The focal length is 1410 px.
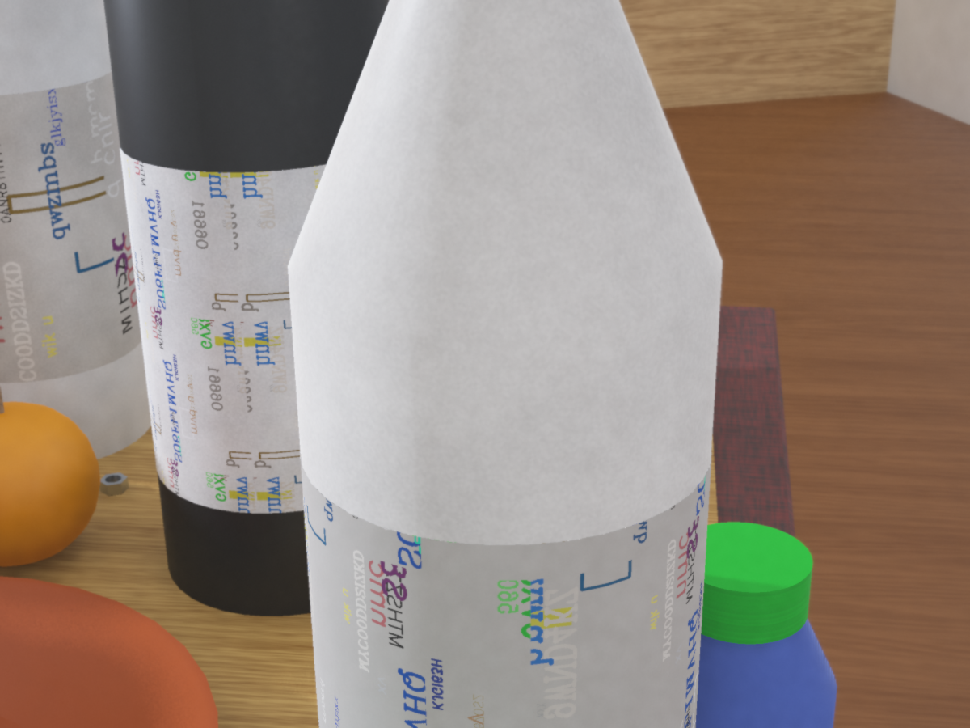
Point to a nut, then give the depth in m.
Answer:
(114, 484), 0.557 m

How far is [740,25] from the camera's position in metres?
4.29

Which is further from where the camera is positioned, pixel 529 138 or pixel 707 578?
pixel 707 578

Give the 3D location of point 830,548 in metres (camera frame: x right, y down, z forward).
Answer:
(0.468, 0.249, 1.907)

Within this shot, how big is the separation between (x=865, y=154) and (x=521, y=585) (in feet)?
12.30

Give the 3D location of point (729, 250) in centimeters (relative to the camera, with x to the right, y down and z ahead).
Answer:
(53.2, -24.7, 306.5)

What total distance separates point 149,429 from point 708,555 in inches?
14.20

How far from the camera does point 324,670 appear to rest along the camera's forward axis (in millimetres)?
263

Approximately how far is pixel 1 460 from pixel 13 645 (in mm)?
70

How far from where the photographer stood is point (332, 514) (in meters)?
0.24

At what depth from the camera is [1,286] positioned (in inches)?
21.55

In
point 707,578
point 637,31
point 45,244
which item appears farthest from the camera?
point 637,31

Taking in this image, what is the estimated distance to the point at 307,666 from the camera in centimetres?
45.2

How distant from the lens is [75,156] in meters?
0.54

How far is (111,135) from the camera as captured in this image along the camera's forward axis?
56.0 centimetres

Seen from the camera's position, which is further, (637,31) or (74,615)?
(637,31)

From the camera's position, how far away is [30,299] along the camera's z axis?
1.809 feet

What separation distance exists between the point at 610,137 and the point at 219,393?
0.838 ft
